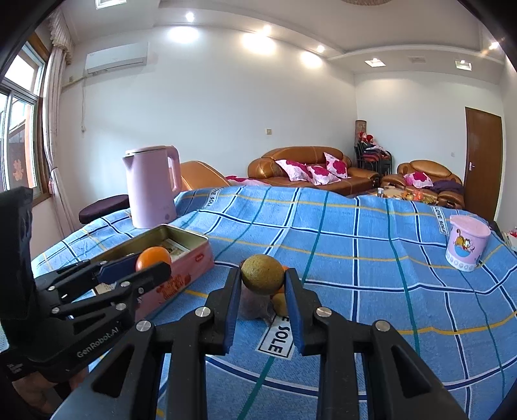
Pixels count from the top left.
Q1. How far does the camera sit from the yellow-green fruit at (262, 273)?
A1. 11.2 centimetres

Q2. How far does the camera sit from the blue checked cloth at (370, 256)?
A2. 30.8 centimetres

Q3. Does the yellow-green fruit at (262, 273) measure less than 1 centimetre from side to side? Yes or no?
A3. no

